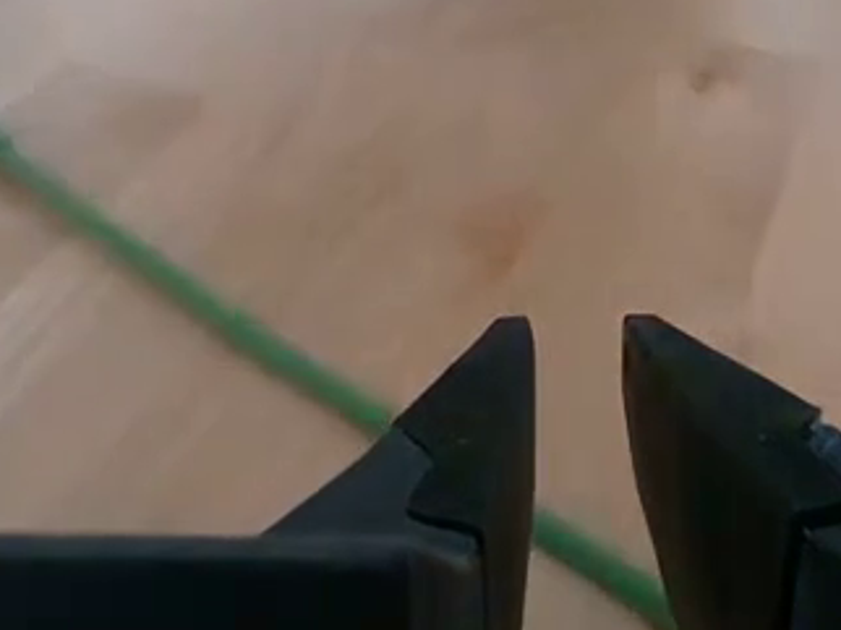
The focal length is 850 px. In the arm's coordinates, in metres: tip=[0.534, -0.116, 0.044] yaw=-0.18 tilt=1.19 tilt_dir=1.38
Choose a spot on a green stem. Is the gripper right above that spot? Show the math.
Green stem: at (252, 338)
Going straight down, the gripper lands at: (548, 524)
Error right in the image ≈ -0.056 m
Error up in the image ≈ 0.038 m
Image right, in the arm's axes = (cos(yaw), sin(yaw)) = (cos(-0.18), sin(-0.18)) = (0.984, -0.179)
Image up, in the arm's axes = (-sin(yaw), cos(yaw)) = (0.179, 0.984)
Move = error right × image right + error up × image up = -0.056 × (0.984, -0.179) + 0.038 × (0.179, 0.984) = (-0.048, 0.047) m
Goal = tip + move = (0.534, -0.116) + (-0.048, 0.047) = (0.486, -0.069) m
Length of the move = √((-0.048)² + 0.047²) = 0.067 m
Lined up (within 0.02 m)? 0.067 ≥ 0.02, so no
